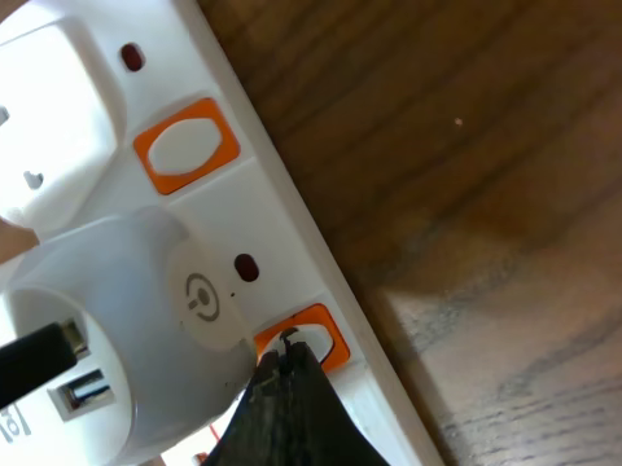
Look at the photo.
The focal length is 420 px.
Which of the orange switch near [314, 333] and the white adapter near [79, 350] is at the front, depth-wise? Answer: Pretty sure it's the white adapter.
How far away does the surface at [169, 117] sit from the point where this was shot? Measure in cm. Answer: I'd estimate 9.4 cm.
How far is the orange switch near [314, 333] from the white adapter near [79, 350]? Measure in cm. Answer: I'd say 5.1 cm.
Looking at this photo, what's the depth of the surface at [237, 152]? Measure in cm. Answer: Roughly 9.6 cm.
Between the surface at [135, 320] and the surface at [504, 258], what's the distance? Measure in cm. Answer: ~8.6 cm
What depth would a depth sensor at the camera report for the surface at [135, 320]? Measure in cm. Answer: It's about 6.7 cm away.
Give the range difference of the surface at [430, 403] relative to the surface at [477, 58]. Measure in cm. Answer: Approximately 2.0 cm.
What's the distance to the surface at [504, 258] from the camera position? Measure in cm. Answer: Estimated at 10.7 cm.
